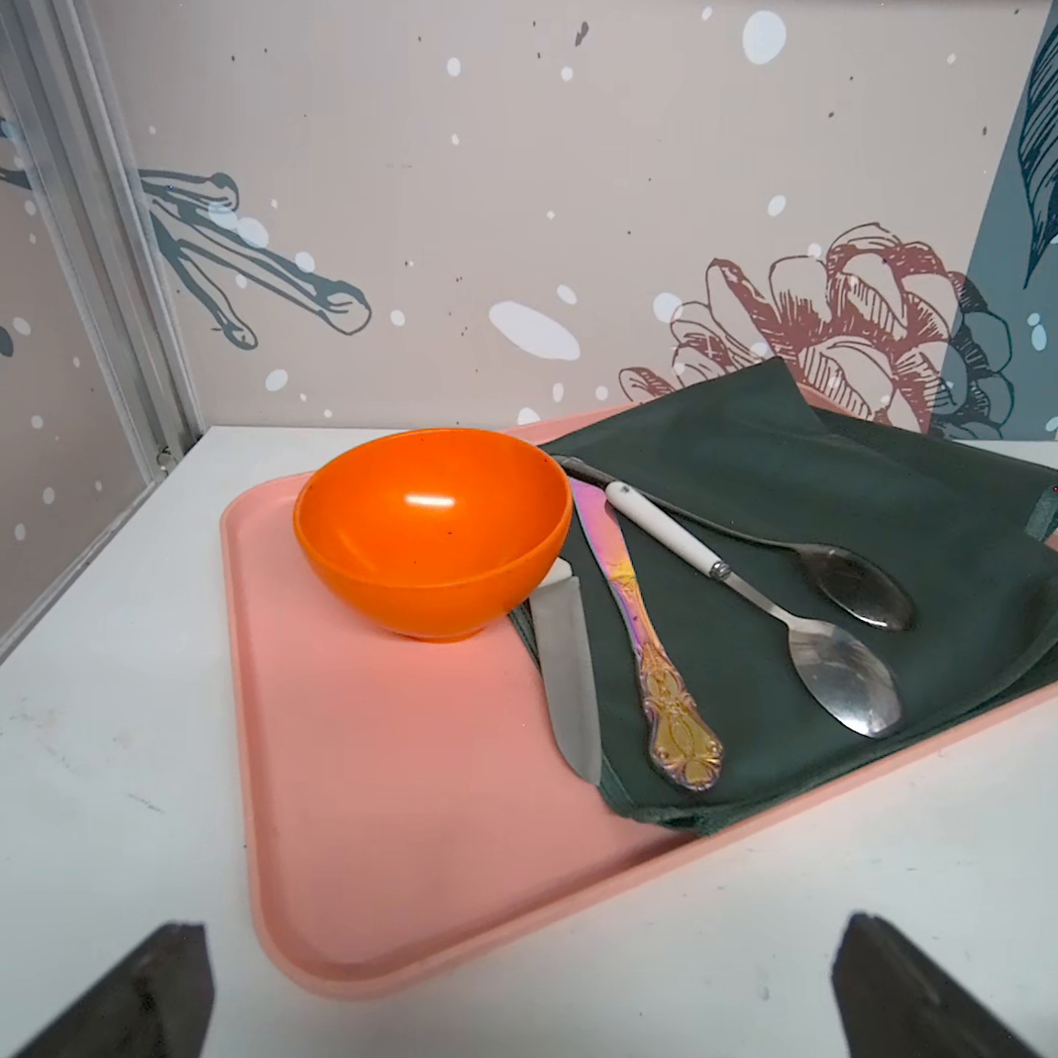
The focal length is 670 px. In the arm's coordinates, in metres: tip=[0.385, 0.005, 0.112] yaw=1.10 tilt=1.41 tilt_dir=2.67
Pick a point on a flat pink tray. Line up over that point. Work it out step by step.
Flat pink tray: pixel (386, 842)
Spot straight below the gripper: below the image
Error right in the image ≈ -0.046 m
Error up in the image ≈ 0.080 m
Image right, in the arm's axes = (cos(yaw), sin(yaw)) = (cos(1.10), sin(1.10)) = (0.454, 0.891)
Image up, in the arm's axes = (-sin(yaw), cos(yaw)) = (-0.891, 0.454)
Move = error right × image right + error up × image up = -0.046 × (0.454, 0.891) + 0.080 × (-0.891, 0.454) = (-0.092, -0.005) m
New position = tip + move = (0.385, 0.005) + (-0.092, -0.005) = (0.293, 0.000) m
Distance to move = √((-0.092)² + (-0.005)²) = 0.092 m
Lined up to begin with (within 0.02 m)? 0.092 ≥ 0.02, so no
